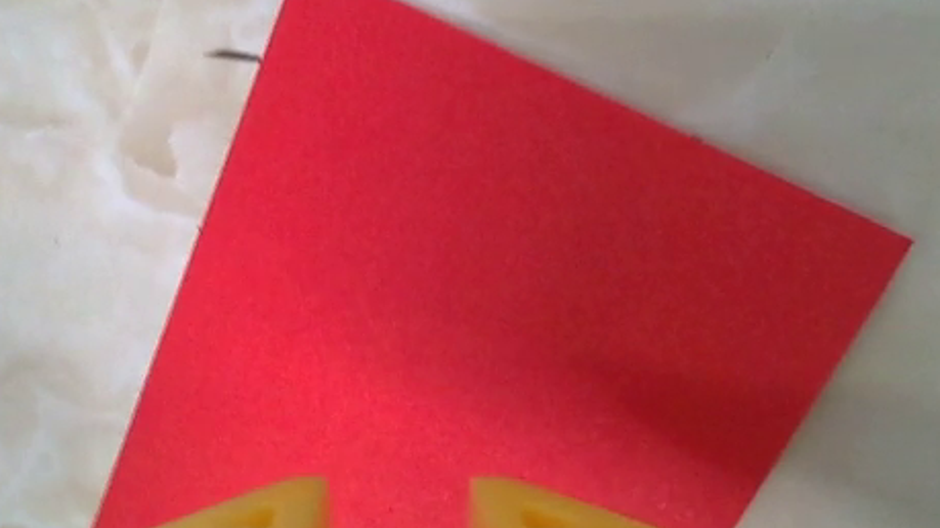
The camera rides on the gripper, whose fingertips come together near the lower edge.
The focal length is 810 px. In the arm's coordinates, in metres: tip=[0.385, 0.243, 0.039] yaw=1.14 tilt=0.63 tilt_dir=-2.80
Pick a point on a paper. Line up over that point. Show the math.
Paper: pixel (498, 285)
Going straight down, the gripper lands at: (493, 442)
Offset right in the image ≈ 0.001 m
Offset up in the image ≈ 0.024 m
Image right, in the arm's axes = (cos(yaw), sin(yaw)) = (cos(1.14), sin(1.14)) = (0.418, 0.909)
Image up, in the arm's axes = (-sin(yaw), cos(yaw)) = (-0.909, 0.418)
Move = offset right × image right + offset up × image up = 0.001 × (0.418, 0.909) + 0.024 × (-0.909, 0.418) = (-0.021, 0.011) m
Target = tip + move = (0.385, 0.243) + (-0.021, 0.011) = (0.364, 0.254) m
Distance to move = √((-0.021)² + 0.011²) = 0.024 m
Lined up to begin with (within 0.02 m)? 0.024 ≥ 0.02, so no
